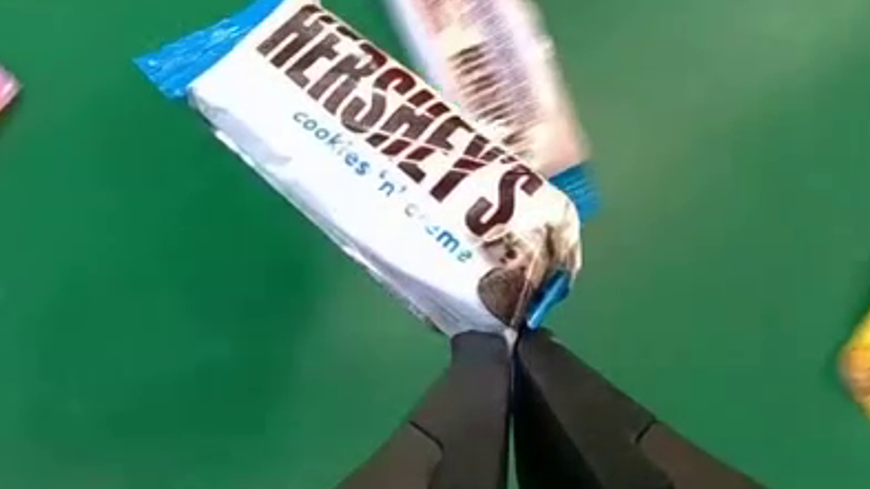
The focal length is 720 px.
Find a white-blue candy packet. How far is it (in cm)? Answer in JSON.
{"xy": [377, 136], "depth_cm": 11.7}
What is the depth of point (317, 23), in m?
0.125
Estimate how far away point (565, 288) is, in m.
0.113
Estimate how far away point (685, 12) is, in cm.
20.1
